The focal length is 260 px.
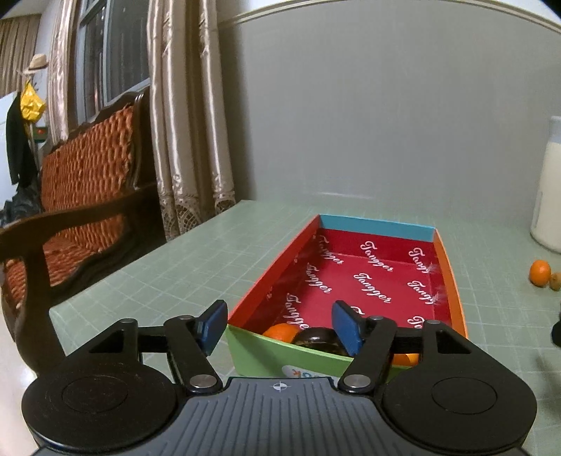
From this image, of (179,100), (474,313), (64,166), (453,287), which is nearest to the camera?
(453,287)

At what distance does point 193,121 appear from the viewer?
24.60 inches

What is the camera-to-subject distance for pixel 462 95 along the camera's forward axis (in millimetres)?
403

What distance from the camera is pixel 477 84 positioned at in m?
0.373

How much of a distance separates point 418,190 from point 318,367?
20.67 inches

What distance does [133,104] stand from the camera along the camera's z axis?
0.672 m

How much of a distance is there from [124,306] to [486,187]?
2.343 ft

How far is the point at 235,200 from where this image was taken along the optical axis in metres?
0.721

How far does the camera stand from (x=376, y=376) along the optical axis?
0.062 meters

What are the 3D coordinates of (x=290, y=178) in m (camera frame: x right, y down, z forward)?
(0.026, -0.168, 0.682)

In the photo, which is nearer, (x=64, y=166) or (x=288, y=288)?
(x=288, y=288)

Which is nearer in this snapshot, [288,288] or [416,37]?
[288,288]

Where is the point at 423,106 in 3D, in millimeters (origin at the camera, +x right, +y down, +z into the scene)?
(314, -298, 460)

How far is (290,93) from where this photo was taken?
590 mm

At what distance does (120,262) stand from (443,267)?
0.788 m

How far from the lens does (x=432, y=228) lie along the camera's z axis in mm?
305

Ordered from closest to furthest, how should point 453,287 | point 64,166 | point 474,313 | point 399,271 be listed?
point 453,287 → point 474,313 → point 399,271 → point 64,166

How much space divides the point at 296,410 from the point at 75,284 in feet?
2.495

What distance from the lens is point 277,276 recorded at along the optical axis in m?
0.256

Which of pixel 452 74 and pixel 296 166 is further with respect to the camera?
pixel 296 166

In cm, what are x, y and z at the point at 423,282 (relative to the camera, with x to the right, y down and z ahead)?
(18.1, 5.2, 29.5)

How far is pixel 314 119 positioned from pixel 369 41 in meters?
0.247

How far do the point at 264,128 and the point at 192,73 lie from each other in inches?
10.29
